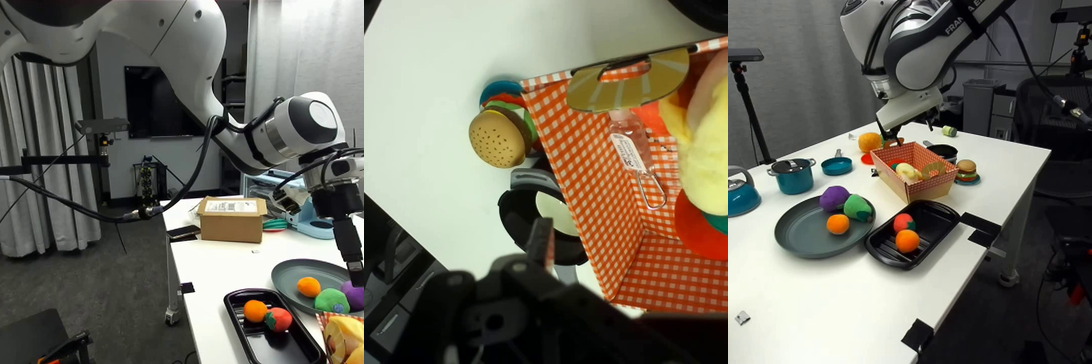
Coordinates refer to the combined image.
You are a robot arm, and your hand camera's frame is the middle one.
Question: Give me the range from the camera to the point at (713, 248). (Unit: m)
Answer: ~0.317 m

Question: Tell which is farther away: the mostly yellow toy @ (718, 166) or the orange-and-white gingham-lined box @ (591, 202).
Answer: The orange-and-white gingham-lined box

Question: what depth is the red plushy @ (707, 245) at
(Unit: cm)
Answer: ~31.8 cm

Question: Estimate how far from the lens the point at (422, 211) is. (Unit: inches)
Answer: ~26.9 in

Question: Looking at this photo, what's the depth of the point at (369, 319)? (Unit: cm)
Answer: ~244.7 cm

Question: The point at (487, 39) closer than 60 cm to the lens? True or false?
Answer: True

